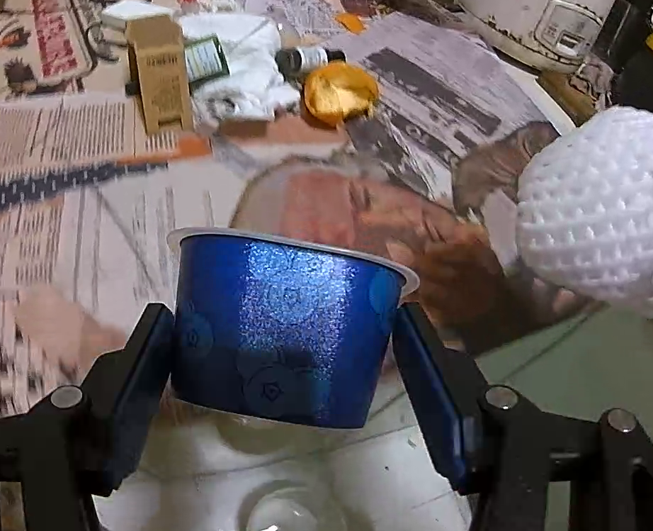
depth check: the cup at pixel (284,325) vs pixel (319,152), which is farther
Pixel (319,152)
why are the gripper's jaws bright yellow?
they aren't yellow, the gripper's jaws are black.
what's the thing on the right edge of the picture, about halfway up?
a white, bumpy-textured rounded object
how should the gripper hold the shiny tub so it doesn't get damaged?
squeeze it gently by the sides, since too much force could crush its thin wall.
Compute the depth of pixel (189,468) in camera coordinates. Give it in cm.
19.9 cm
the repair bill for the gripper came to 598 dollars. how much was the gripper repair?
598 dollars
